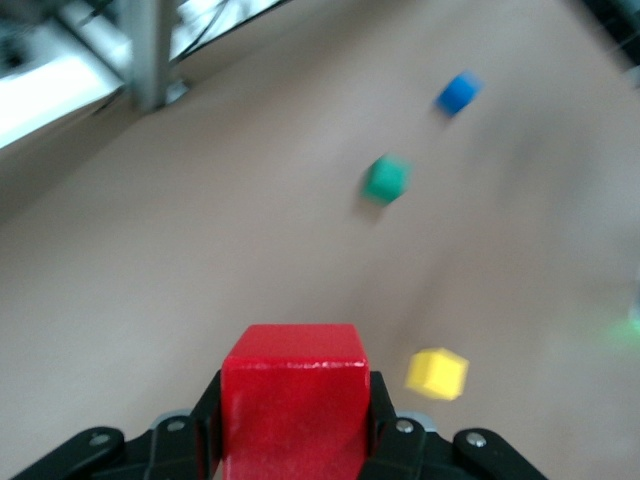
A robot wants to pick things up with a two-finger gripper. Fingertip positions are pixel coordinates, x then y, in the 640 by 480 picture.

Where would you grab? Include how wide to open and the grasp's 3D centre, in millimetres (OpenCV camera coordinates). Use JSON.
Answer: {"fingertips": [[359, 165], [405, 192]], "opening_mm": 89, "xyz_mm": [95, -103, 614]}

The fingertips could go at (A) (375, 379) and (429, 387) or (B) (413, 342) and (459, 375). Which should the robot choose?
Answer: B

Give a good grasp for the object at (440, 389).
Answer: [[420, 397], [434, 349]]

